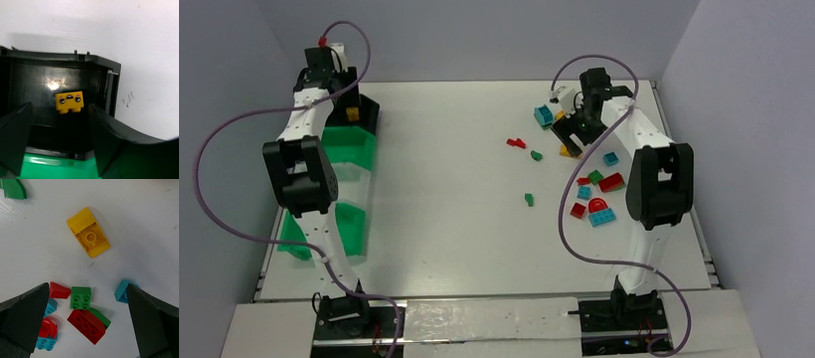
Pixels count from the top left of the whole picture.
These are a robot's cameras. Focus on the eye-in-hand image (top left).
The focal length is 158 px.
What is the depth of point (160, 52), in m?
0.240
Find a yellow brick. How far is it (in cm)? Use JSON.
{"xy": [69, 102], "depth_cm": 22.9}
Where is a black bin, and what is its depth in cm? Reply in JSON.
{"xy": [47, 55], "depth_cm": 17.7}
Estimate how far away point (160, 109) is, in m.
0.245
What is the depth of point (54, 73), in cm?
25.2
